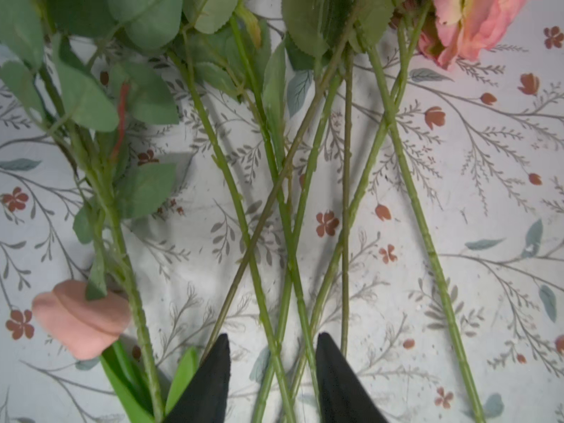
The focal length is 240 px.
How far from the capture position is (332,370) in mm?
74

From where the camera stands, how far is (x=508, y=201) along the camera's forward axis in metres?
0.17

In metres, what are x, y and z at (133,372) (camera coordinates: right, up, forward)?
(-0.088, -0.089, 0.136)

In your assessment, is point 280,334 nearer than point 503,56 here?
Yes

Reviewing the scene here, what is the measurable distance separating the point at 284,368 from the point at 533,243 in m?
0.19

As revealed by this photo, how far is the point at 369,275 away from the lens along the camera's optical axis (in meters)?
0.16

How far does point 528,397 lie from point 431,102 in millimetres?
194

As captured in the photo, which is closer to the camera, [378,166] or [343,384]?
[343,384]

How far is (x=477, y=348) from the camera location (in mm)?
162

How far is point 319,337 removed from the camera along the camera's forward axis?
9.0 cm

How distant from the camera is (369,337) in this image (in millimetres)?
158

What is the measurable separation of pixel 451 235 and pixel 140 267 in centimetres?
21.0

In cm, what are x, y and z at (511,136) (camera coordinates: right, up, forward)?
(16.2, 4.9, 17.5)

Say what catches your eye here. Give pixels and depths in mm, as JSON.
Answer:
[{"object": "pink bud", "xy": [80, 322], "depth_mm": 120}]

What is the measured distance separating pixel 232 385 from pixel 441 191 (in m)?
0.18

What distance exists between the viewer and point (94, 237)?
0.421ft

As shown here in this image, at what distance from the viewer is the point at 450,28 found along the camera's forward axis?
0.489 feet

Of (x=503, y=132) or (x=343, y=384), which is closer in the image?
(x=343, y=384)
